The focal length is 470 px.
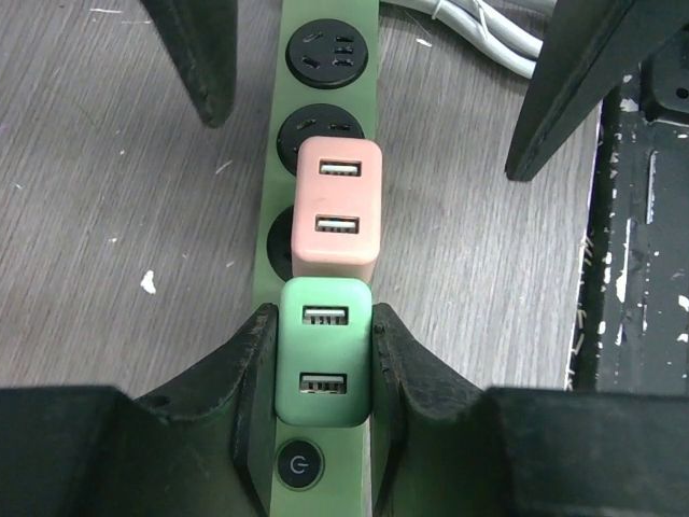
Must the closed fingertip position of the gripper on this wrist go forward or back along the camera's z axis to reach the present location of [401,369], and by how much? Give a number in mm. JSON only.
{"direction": "back", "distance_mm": 59}

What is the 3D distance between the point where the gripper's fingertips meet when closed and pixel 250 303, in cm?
6.7

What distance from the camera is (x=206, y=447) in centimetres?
4.9

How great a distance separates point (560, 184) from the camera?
229 millimetres

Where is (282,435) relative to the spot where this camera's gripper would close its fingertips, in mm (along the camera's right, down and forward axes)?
(-14, 43, 11)

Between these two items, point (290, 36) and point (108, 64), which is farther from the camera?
point (108, 64)

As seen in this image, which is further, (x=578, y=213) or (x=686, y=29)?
(x=686, y=29)

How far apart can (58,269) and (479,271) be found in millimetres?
193

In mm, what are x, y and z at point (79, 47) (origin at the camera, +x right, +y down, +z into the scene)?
(-139, -110, 237)

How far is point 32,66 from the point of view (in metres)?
0.233

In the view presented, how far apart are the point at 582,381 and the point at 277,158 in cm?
16.3

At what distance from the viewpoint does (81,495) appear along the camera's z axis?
0.031 m

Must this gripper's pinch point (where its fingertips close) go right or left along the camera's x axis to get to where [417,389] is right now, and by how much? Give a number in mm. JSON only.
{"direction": "right", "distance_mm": 20}

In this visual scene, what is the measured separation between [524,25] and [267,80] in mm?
139

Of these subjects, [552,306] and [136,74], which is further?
[136,74]

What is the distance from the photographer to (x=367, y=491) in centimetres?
19.0

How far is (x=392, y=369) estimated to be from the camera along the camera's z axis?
91 millimetres

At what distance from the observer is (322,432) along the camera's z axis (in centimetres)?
16.2

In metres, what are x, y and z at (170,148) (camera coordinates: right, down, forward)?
(-0.085, -0.054, 0.225)

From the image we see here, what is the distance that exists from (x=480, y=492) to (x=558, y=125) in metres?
0.098

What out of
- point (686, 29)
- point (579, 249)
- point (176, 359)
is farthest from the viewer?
point (686, 29)

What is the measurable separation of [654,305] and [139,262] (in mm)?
235

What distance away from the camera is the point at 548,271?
21.7cm

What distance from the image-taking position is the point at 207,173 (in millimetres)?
222

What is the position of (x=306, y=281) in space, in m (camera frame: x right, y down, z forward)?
(-0.011, 0.006, 0.128)

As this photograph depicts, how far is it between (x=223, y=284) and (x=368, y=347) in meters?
0.106

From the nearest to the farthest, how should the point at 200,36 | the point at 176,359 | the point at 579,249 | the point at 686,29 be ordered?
the point at 200,36 < the point at 176,359 < the point at 579,249 < the point at 686,29
